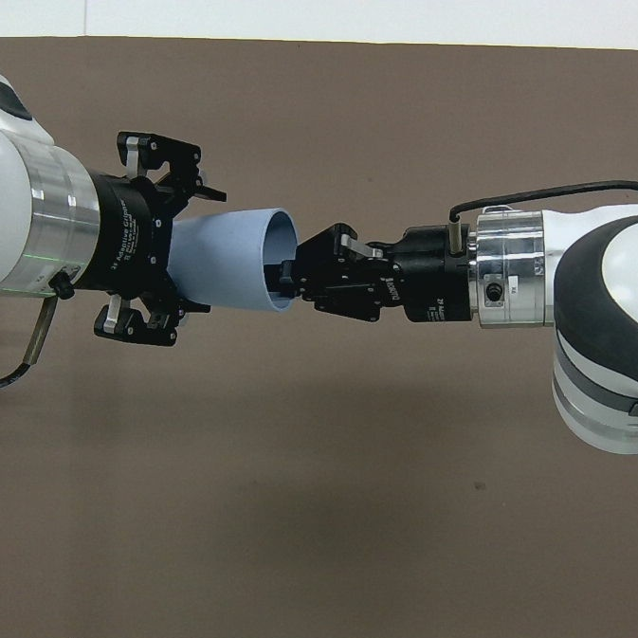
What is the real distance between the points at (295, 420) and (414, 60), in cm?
51.4
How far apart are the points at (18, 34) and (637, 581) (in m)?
1.101
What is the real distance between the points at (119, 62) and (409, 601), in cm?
81.5
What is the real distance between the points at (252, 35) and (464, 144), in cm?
32.6
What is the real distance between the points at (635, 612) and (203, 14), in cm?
97.7
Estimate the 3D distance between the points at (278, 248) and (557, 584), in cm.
58.3
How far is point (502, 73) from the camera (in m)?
0.884
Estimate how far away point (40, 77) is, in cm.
88.0
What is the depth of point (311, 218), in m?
0.872
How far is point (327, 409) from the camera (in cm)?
84.5
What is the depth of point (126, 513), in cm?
83.6
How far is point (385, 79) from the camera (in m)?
0.884
